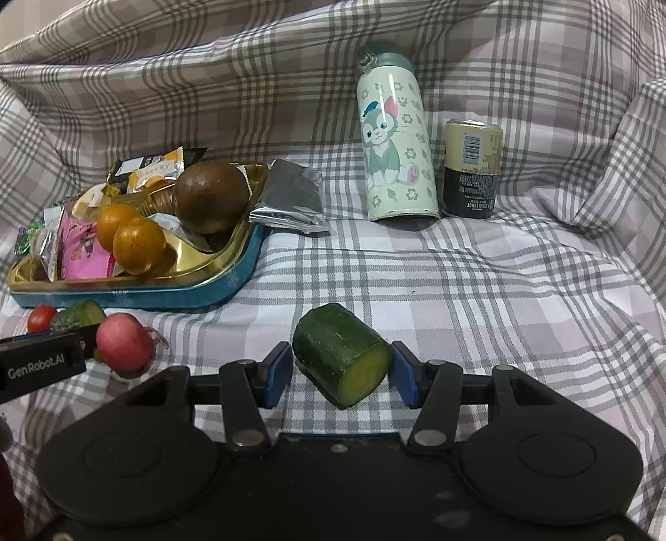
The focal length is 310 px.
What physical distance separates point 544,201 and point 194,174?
1.136 feet

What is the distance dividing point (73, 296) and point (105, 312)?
38 millimetres

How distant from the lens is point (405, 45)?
0.253 m

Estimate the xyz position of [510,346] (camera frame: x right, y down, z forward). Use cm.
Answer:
(10.4, 4.4, 16.7)

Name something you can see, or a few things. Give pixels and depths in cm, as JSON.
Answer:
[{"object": "silver packet", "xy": [291, 199], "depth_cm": 26.1}, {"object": "can", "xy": [470, 166], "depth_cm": 25.7}, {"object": "cartoon-print bottle", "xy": [396, 141], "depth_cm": 24.7}]

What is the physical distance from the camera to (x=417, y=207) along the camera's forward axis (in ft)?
0.808

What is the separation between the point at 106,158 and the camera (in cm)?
31.7

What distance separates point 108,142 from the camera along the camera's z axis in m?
0.306

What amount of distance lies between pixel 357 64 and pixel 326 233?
18.5 centimetres

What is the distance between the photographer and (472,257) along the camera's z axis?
227 millimetres

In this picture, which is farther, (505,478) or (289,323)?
(289,323)

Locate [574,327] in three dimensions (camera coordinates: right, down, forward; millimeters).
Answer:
(163, 38, 170)

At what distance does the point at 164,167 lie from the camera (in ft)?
0.953

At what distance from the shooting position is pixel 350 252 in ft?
0.758

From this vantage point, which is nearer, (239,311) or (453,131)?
(239,311)

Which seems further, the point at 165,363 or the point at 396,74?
the point at 396,74

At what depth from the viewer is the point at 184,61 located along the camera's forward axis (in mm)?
230

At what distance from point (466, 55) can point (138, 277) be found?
1.181ft
